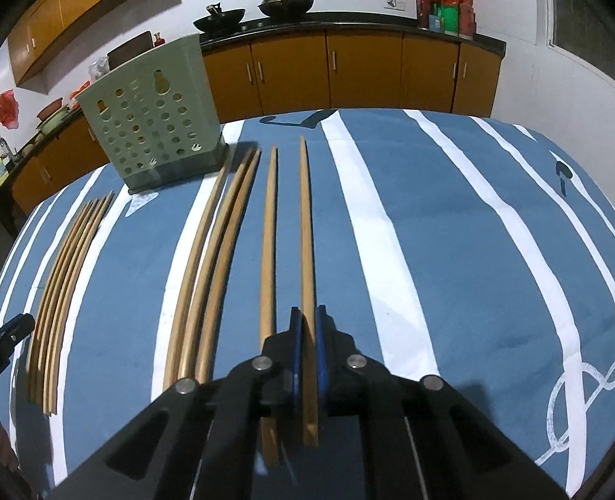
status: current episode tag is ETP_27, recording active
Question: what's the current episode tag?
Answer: ETP_27

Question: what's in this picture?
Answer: a black gripper is over a table with a blue and white striped cloth, where several wooden sticks lie near a grey-green container with holes in it, with wooden cabinets in the background.

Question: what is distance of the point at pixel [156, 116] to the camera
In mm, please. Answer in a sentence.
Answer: The depth of the point at pixel [156, 116] is 174 mm.

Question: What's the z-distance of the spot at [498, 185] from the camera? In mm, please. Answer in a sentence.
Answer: The z-distance from the camera to the spot at [498, 185] is 195 mm.

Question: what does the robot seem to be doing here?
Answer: it seems to be picking up or arranging wooden sticks on the table.

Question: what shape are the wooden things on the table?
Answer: they're long, thin and straight, like rods.

